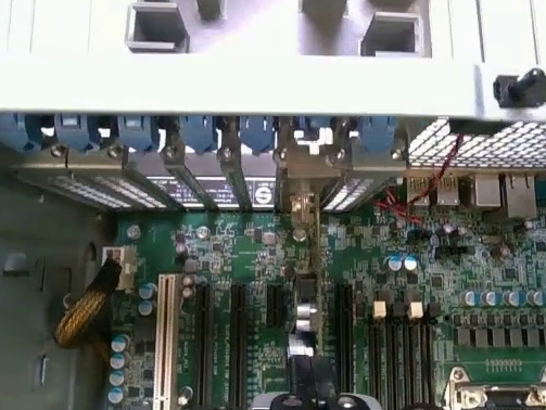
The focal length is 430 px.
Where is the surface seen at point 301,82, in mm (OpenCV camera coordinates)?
(8, -33, 115)

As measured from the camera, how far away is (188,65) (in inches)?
4.52

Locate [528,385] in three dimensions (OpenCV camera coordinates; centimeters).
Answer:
(15.0, 10.6, 24.5)

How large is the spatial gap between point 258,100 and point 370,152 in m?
0.054

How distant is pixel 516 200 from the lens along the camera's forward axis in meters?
0.235

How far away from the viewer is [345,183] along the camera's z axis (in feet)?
0.577

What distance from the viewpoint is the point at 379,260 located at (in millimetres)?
259

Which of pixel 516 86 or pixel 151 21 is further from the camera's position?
pixel 151 21

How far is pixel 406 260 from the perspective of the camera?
0.250 m

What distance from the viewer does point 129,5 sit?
260 mm

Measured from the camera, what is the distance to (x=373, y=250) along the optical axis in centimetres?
26.0

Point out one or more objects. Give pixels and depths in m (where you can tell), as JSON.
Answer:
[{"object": "gpu", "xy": [303, 300]}, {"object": "white connector", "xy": [165, 344], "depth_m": 0.240}]

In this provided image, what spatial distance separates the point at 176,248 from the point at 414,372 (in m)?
0.156

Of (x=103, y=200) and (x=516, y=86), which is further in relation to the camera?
(x=103, y=200)

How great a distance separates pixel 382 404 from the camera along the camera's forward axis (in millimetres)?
243

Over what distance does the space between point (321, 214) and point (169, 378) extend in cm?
12.9

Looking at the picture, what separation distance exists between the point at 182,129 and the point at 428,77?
0.253 feet
